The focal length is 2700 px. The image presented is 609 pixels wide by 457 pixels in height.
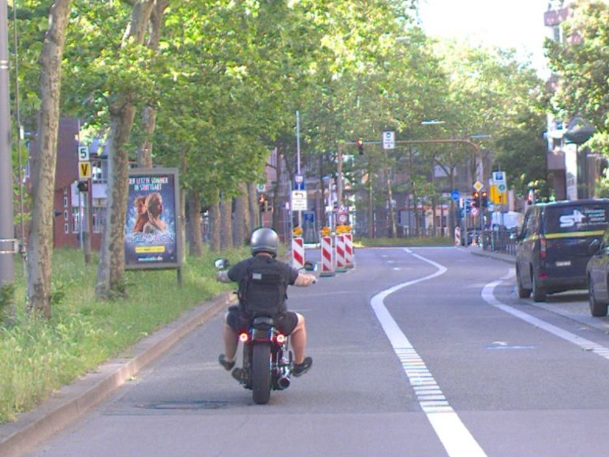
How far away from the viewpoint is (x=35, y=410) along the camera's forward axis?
20936 mm

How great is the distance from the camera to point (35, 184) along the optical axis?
3138cm

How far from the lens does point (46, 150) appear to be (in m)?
36.2

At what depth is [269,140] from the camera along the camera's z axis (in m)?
69.4

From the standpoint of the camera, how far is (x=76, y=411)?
22086mm

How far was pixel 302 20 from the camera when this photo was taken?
6656cm

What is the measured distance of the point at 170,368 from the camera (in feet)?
103

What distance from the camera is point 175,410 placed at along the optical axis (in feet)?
80.0
